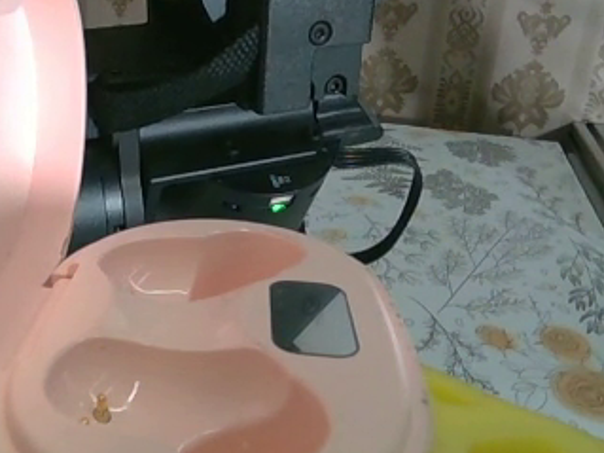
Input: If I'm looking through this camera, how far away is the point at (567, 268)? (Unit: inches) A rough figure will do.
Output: 21 in
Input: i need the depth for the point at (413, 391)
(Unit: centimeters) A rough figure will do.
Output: 8 cm
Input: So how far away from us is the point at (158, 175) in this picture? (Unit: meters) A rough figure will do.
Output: 0.20 m
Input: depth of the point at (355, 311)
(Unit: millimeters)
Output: 87 mm
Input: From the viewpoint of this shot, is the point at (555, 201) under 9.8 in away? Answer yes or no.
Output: No
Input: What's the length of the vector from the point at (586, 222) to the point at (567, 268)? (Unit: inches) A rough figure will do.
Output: 3 in
